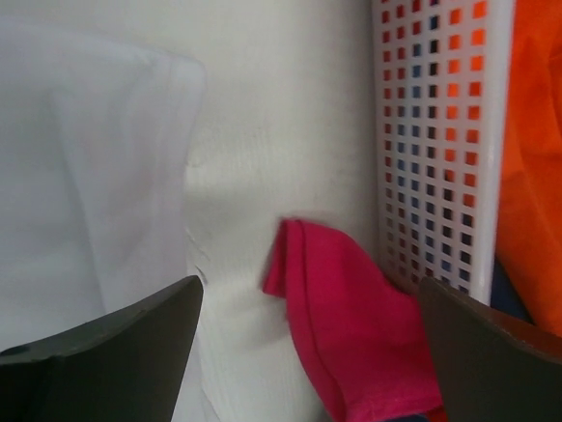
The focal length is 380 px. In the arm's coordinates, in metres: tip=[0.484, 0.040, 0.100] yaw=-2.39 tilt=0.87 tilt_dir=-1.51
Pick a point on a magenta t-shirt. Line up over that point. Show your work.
Magenta t-shirt: at (348, 328)
Spot straight below the gripper: (217, 237)
Offset right in the image ≈ 0.063 m
Offset up in the image ≈ -0.059 m
Image right, in the arm's axes = (cos(yaw), sin(yaw)) = (cos(-2.39), sin(-2.39)) = (-0.731, -0.683)
Image up, in the arm's axes = (-sin(yaw), cos(yaw)) = (0.683, -0.731)
Move = offset right · image right + offset up · image up = 0.063 · (-0.731, -0.683) + (-0.059) · (0.683, -0.731) = (-0.086, 0.000) m
Target = tip + move = (0.484, 0.040) + (-0.086, 0.000) = (0.398, 0.040) m
Length of the move = √((-0.086)² + 0.000²) = 0.086 m
Lined up to begin with (within 0.02 m)? 0.086 ≥ 0.02, so no
